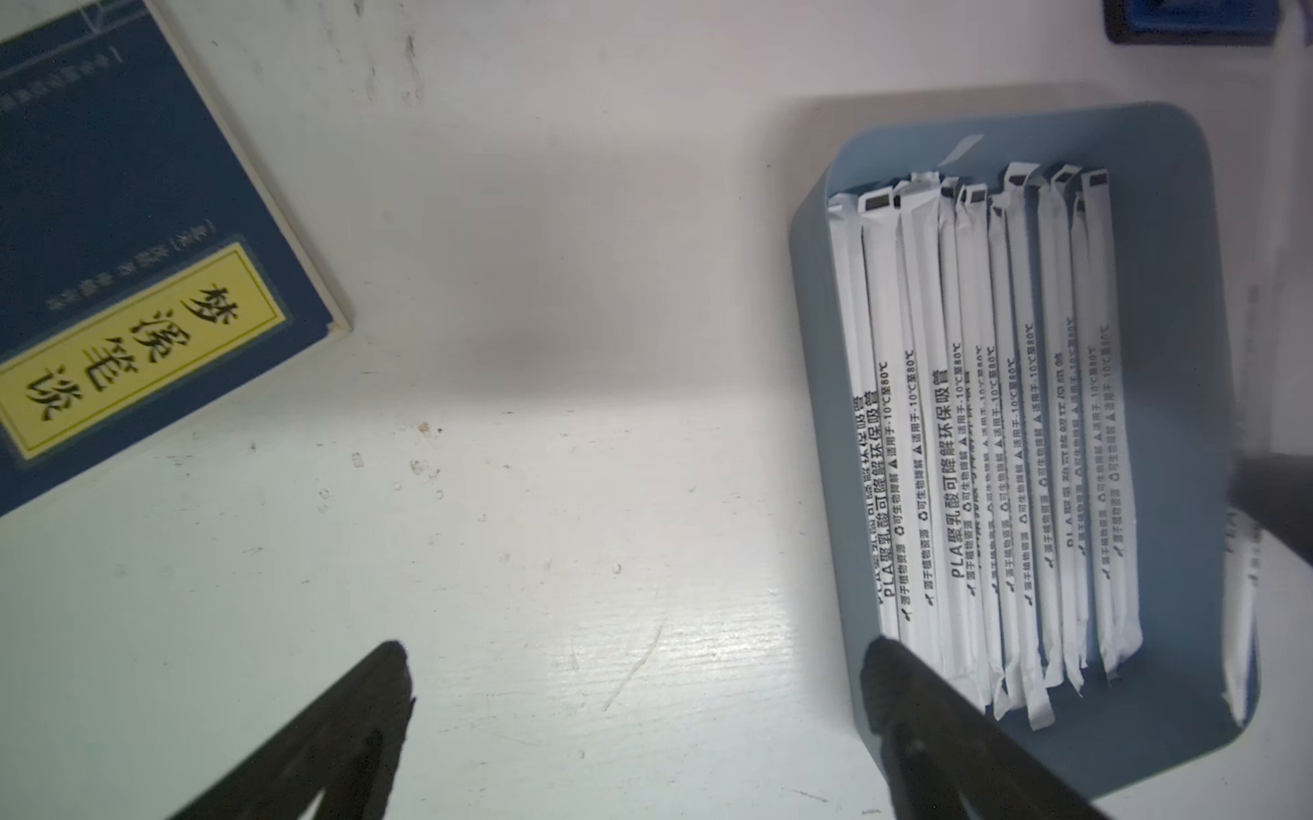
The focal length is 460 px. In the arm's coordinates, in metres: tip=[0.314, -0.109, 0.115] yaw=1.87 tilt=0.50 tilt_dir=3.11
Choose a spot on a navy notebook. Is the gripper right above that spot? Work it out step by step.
Navy notebook: pixel (161, 288)
Going straight down, the gripper lands at: (606, 530)
Offset right in the image ≈ -0.157 m
Offset up in the image ≈ 0.089 m
Image right, in the arm's axes = (cos(yaw), sin(yaw)) = (cos(1.87), sin(1.87)) = (-0.295, 0.956)
Image up, in the arm's axes = (-sin(yaw), cos(yaw)) = (-0.956, -0.295)
Move = offset right × image right + offset up × image up = -0.157 × (-0.295, 0.956) + 0.089 × (-0.956, -0.295) = (-0.039, -0.176) m
New position = tip + move = (0.314, -0.109) + (-0.039, -0.176) = (0.275, -0.285) m
Distance to move = √((-0.039)² + (-0.176)²) = 0.180 m
Lined up (within 0.02 m)? 0.180 ≥ 0.02, so no
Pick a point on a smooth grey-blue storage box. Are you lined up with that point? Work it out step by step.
Smooth grey-blue storage box: pixel (1151, 721)
Going straight down, the gripper lands at: (606, 530)
Offset right in the image ≈ 0.257 m
Offset up in the image ≈ -0.091 m
Image right, in the arm's axes = (cos(yaw), sin(yaw)) = (cos(1.87), sin(1.87)) = (-0.295, 0.956)
Image up, in the arm's axes = (-sin(yaw), cos(yaw)) = (-0.956, -0.295)
Move = offset right × image right + offset up × image up = 0.257 × (-0.295, 0.956) + (-0.091) × (-0.956, -0.295) = (0.011, 0.273) m
New position = tip + move = (0.314, -0.109) + (0.011, 0.273) = (0.325, 0.164) m
Distance to move = √(0.011² + 0.273²) = 0.273 m
Lined up (within 0.02 m)? 0.273 ≥ 0.02, so no
